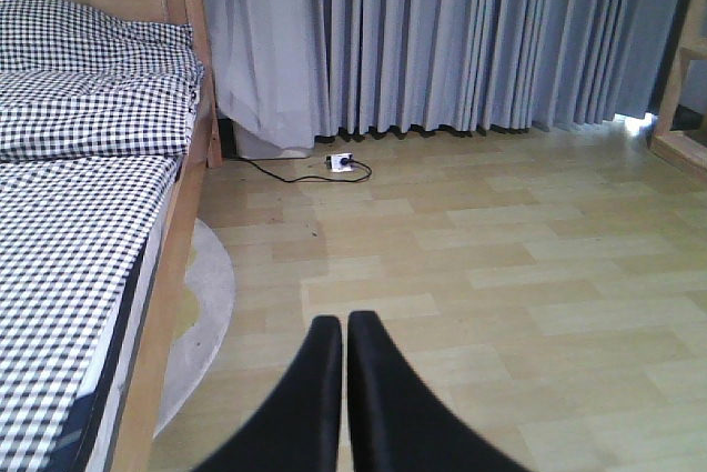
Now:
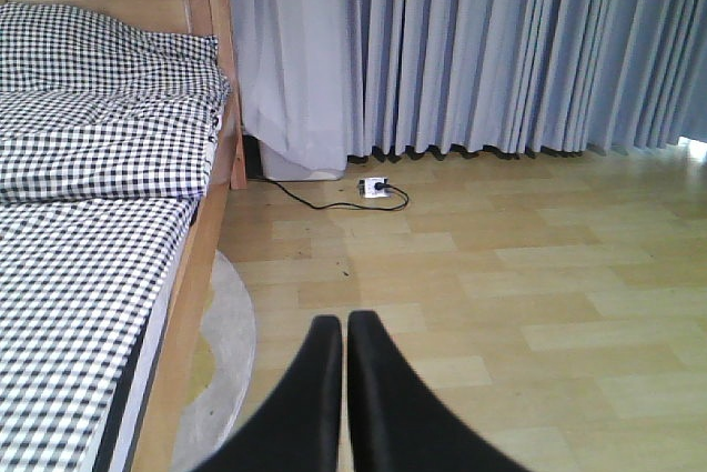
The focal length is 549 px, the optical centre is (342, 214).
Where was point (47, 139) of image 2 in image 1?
[48, 107]
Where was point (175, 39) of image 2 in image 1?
[153, 27]
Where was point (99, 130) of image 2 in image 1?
[93, 99]
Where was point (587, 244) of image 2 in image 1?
[527, 205]
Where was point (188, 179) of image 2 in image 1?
[172, 138]
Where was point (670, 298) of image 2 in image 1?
[595, 245]
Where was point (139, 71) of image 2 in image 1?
[121, 55]
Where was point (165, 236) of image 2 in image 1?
[156, 182]
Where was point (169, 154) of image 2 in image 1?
[155, 119]
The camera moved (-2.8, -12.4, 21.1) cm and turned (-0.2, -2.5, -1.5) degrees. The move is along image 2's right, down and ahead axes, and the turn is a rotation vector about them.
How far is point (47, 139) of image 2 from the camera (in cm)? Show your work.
Same point in image 1: (48, 107)
Lens distortion: small
Corrected for the turn = (48, 107) rotated by (0.2, 2.5, 1.5) degrees = (81, 100)
Shift in y = 100 - 139 = -39 px
Pixels from centre = 100 - 214 = -114 px
Depth = (focal length * move down - pixels from centre * move ahead) / shift = (549 * (-12.4) - (-114) * 21.1) / (-39) = (-6807.6 - (-2405.4)) / (-39) = -4402.2 / (-39) = 112.9 cm
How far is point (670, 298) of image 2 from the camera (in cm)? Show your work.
Same point in image 1: (595, 245)
Lens distortion: small
Corrected for the turn = (595, 245) rotated by (0.2, 2.5, 1.5) degrees = (624, 251)
Shift in y = 251 - 298 = -47 px
Pixels from centre = 251 - 214 = 37 px
Depth = (focal length * move down - pixels from centre * move ahead) / shift = (549 * (-12.4) - 37 * 21.1) / (-47) = (-6807.6 - 780.7) / (-47) = -7588.3 / (-47) = 161.5 cm
